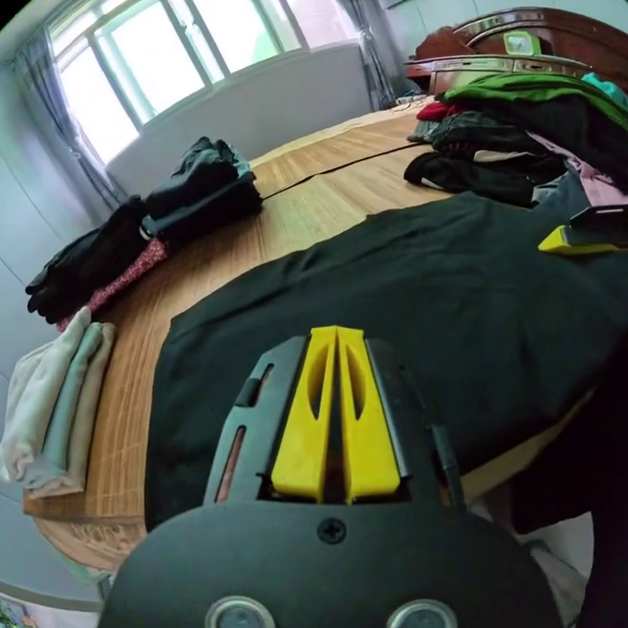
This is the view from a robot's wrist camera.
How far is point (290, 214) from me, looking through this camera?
Depth: 61.1 centimetres.
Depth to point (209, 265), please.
It's roughly 58.9 centimetres from the lens.
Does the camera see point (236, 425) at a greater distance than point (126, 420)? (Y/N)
N.
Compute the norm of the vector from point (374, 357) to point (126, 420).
Estimated: 46.7 centimetres.
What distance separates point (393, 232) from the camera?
About 37.8 centimetres from the camera.
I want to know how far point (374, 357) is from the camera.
10.0 centimetres.
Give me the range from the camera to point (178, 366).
Looks like 34.1 centimetres.
